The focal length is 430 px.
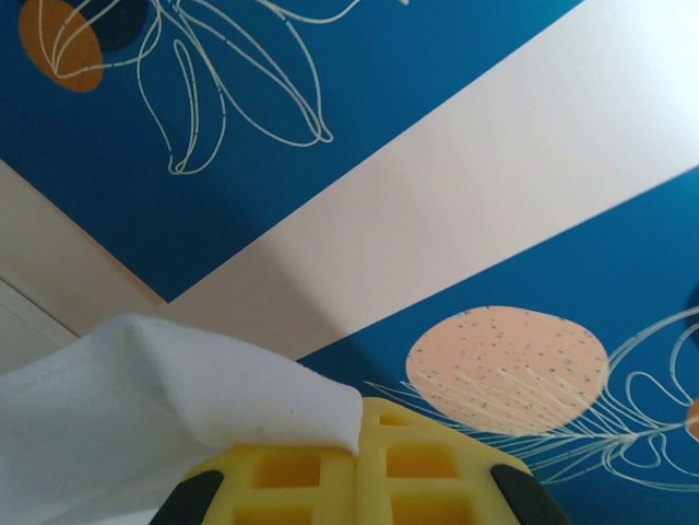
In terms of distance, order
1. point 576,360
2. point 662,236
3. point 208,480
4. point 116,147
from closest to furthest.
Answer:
1. point 208,480
2. point 662,236
3. point 116,147
4. point 576,360

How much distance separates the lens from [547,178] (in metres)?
0.28

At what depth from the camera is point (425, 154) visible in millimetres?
292

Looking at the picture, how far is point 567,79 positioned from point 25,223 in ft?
1.52

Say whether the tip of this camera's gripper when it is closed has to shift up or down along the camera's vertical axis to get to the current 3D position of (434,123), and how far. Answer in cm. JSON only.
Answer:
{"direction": "up", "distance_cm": 12.5}

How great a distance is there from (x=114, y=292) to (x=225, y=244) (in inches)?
5.98

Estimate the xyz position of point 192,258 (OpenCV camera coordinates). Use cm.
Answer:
(-14.1, -0.3, 38.5)

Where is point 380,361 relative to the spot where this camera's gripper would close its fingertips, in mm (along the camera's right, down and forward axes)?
(28, 60, 319)

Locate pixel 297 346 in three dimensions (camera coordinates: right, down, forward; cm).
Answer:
(-5.2, 8.3, 42.3)

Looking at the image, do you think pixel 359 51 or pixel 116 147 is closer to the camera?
pixel 359 51

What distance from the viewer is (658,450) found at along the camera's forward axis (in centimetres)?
40.7

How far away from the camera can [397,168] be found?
0.30m

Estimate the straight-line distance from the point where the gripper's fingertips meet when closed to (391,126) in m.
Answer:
0.23

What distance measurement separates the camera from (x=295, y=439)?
0.07 meters

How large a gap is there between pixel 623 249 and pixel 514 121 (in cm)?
12.5

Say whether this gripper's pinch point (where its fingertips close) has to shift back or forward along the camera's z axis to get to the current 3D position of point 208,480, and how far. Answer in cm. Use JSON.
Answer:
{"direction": "back", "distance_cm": 3.2}

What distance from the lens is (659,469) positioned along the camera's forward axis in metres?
0.42

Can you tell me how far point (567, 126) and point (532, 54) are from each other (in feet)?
0.16

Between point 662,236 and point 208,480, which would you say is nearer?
point 208,480

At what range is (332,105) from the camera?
0.29 meters

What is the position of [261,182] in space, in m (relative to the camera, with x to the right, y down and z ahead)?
(-0.068, -0.061, 0.328)

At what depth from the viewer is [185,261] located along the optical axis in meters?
0.39

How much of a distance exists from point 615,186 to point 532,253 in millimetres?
70

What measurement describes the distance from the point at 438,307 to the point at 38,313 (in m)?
0.41

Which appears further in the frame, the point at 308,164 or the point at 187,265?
the point at 187,265

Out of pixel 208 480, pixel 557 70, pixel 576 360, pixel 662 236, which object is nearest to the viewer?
pixel 208 480

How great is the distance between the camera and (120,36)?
286mm
